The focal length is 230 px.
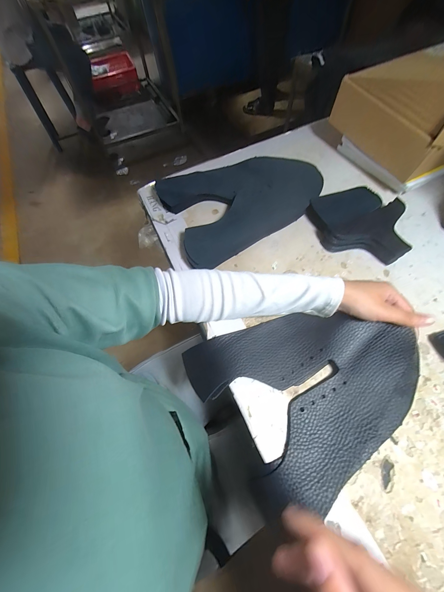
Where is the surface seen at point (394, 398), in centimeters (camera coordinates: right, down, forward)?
(21.2, 12.6, 28.8)

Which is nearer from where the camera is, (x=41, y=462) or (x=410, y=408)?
(x=41, y=462)

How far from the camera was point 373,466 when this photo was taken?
262mm

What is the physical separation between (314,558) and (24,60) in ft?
9.40

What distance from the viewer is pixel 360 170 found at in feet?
1.61

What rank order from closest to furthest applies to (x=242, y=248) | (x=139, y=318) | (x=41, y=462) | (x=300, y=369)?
(x=41, y=462)
(x=139, y=318)
(x=300, y=369)
(x=242, y=248)

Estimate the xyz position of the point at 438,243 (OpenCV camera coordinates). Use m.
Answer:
(0.363, -0.088, 0.392)

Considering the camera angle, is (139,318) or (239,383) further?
(239,383)

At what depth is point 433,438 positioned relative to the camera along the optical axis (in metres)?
0.27

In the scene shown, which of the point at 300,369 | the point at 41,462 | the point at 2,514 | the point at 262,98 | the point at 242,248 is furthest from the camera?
the point at 262,98

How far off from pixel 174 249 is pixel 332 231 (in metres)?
0.27

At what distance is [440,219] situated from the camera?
0.41 meters

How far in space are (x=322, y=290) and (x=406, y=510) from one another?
24.4cm

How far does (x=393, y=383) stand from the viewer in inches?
11.57

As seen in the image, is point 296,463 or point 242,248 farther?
point 242,248

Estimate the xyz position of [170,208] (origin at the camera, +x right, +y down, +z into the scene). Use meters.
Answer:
(-0.097, -0.164, 0.440)

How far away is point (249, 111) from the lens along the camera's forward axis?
6.496 feet

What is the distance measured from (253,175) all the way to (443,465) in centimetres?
49.6

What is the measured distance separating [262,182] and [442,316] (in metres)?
0.36

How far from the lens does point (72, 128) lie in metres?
2.00

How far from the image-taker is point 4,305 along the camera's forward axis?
16.4cm

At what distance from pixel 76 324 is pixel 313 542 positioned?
231mm

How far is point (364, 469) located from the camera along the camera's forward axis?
0.856 feet
